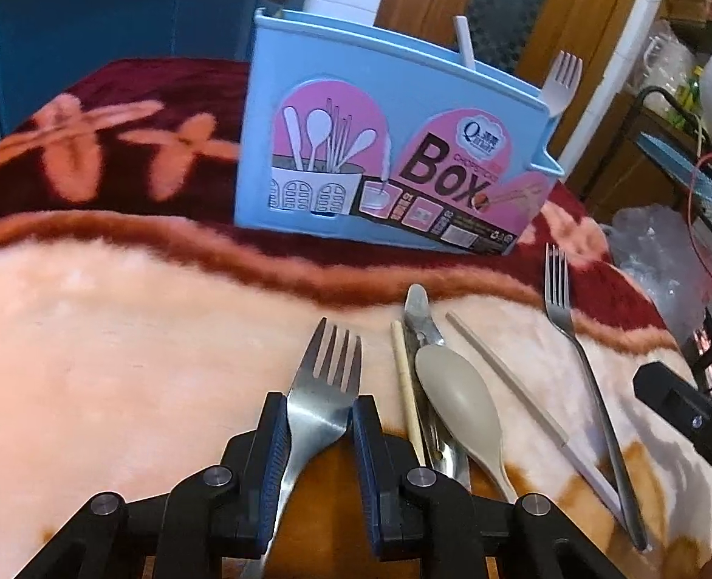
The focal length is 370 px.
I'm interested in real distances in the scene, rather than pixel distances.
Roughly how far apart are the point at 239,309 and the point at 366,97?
104 millimetres

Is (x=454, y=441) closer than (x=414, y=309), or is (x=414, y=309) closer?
(x=454, y=441)

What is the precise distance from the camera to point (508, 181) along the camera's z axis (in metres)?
0.19

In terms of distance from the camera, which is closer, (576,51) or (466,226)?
(466,226)

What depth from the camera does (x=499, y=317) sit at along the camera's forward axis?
194 millimetres

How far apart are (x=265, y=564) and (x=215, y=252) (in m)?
0.13

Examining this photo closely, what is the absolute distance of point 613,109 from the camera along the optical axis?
3.192ft

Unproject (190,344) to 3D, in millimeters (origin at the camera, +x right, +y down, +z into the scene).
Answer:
(-61, 20, 129)

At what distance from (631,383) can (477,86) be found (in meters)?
0.20

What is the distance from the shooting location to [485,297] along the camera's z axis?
20.2 centimetres

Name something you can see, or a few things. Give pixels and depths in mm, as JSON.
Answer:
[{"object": "pale chopstick", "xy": [522, 393], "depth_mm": 161}, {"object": "steel fork", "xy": [326, 378], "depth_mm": 130}, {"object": "beige spoon", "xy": [458, 396], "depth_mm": 141}, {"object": "light blue utensil box", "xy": [392, 159], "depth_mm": 169}, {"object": "knife", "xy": [419, 317], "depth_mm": 169}]

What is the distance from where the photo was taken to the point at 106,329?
0.396ft

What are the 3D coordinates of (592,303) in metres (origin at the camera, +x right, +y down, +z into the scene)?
(0.175, 0.008, 0.237)

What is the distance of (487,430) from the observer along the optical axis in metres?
0.13

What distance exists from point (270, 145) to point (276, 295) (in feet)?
0.22

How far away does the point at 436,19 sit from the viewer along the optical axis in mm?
1058

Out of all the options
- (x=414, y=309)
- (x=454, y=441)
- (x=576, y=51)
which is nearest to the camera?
(x=454, y=441)

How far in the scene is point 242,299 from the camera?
0.498ft
